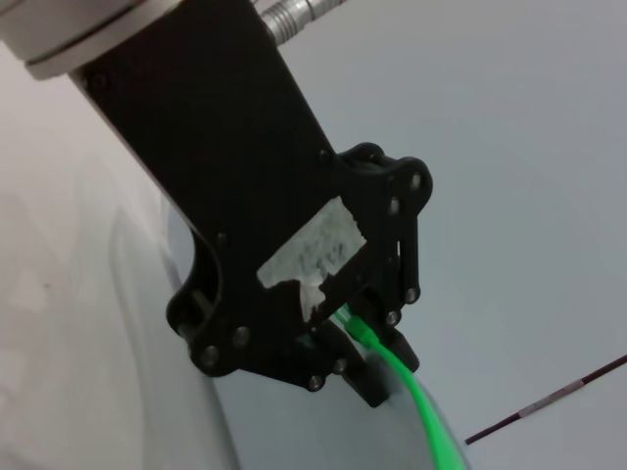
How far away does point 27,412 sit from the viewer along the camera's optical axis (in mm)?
267

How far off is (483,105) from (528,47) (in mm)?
45

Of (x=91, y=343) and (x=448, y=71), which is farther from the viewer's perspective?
(x=448, y=71)

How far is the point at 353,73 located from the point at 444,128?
0.092 meters

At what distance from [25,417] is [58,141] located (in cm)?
19.4

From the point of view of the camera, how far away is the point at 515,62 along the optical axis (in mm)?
396

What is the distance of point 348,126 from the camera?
471 millimetres

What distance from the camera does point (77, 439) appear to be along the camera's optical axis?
278mm

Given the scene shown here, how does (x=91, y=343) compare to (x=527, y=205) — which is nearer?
(x=91, y=343)

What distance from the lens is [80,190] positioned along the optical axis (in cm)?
37.9

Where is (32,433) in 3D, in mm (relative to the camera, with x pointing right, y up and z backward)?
(-126, -87, -263)

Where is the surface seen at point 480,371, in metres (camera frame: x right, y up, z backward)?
(0.109, -0.092, -0.407)

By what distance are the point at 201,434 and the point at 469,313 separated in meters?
0.195

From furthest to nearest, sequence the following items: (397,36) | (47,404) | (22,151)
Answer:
1. (397,36)
2. (22,151)
3. (47,404)

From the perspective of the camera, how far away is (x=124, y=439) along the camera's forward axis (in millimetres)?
298

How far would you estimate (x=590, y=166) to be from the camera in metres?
0.372

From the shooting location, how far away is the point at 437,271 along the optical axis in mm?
425

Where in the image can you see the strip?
(416, 401)
